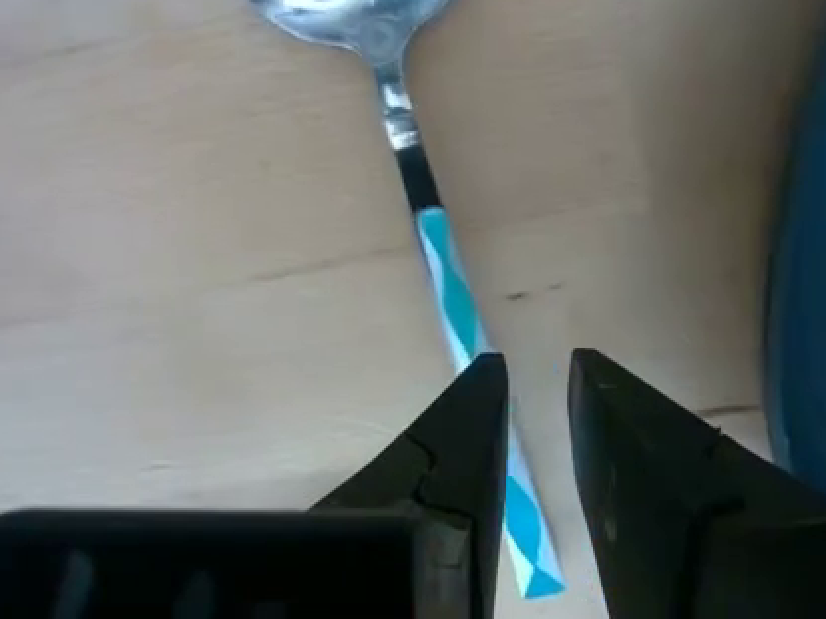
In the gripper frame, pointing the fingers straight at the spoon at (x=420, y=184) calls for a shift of 1.8cm to the left and 2.9cm up.
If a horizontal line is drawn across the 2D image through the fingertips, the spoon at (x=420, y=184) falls above it.
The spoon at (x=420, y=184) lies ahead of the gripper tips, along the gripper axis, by 2.1cm.
